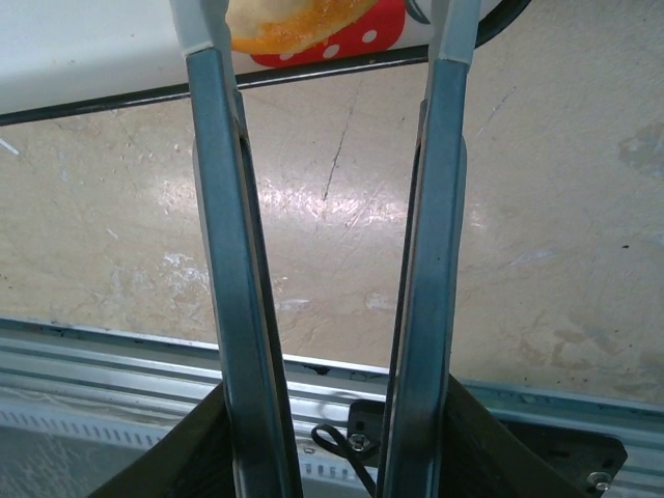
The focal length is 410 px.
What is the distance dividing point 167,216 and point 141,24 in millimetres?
106

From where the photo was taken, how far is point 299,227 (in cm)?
24.1

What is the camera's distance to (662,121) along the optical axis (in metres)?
0.182

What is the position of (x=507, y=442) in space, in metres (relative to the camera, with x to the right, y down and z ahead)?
(0.028, 0.031, 0.064)

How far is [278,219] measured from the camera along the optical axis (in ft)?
0.787

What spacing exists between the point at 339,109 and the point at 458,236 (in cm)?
14.3

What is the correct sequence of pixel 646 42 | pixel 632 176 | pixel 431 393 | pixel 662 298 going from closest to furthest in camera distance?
pixel 431 393, pixel 646 42, pixel 632 176, pixel 662 298

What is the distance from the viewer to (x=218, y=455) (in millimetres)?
74

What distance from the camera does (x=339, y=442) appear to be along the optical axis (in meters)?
0.321

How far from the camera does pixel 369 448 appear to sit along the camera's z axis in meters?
0.329

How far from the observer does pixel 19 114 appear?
211 millimetres

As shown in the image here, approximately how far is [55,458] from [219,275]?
499mm

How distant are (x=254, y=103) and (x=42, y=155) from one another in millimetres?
141

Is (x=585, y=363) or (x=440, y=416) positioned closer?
(x=440, y=416)

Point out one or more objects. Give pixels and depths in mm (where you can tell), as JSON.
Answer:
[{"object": "metal rail", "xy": [126, 363], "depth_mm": 334}, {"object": "loaf", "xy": [296, 23]}]

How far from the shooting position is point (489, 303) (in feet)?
0.812

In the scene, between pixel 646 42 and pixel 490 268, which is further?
pixel 490 268

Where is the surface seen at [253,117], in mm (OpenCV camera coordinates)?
(-41, -67, 211)
